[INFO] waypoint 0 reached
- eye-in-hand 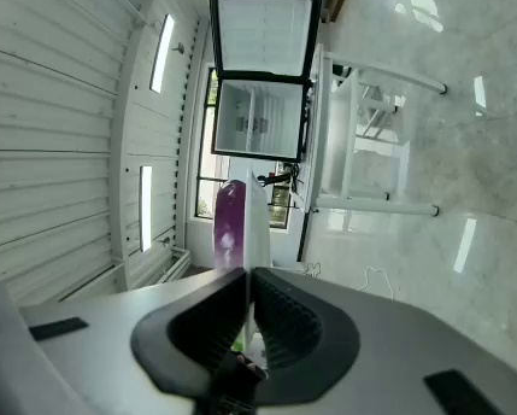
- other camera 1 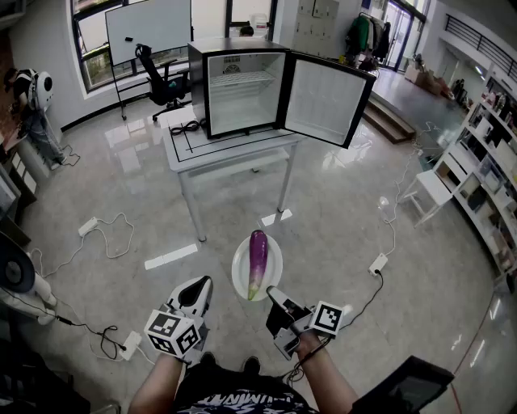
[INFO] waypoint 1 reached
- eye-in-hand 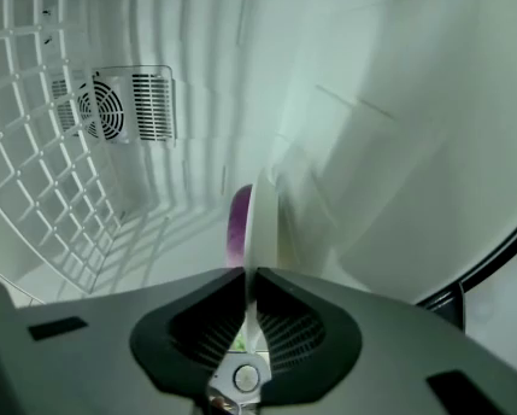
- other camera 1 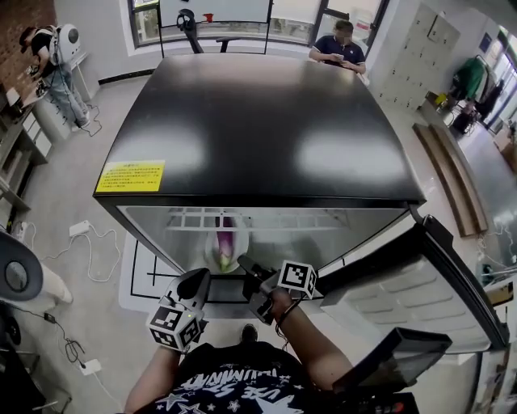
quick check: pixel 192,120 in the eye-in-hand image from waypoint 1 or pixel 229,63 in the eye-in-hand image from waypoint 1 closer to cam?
That's pixel 229,63 in the eye-in-hand image from waypoint 1.
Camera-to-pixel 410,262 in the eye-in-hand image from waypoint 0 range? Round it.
Depth: 3 ft.
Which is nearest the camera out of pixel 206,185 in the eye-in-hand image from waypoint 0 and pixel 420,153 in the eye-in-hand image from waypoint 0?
Looks like pixel 420,153 in the eye-in-hand image from waypoint 0.
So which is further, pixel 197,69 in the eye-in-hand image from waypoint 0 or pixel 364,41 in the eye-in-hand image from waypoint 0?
Pixel 197,69 in the eye-in-hand image from waypoint 0 is further.
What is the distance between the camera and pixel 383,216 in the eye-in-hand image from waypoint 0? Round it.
Estimated at 4 ft.
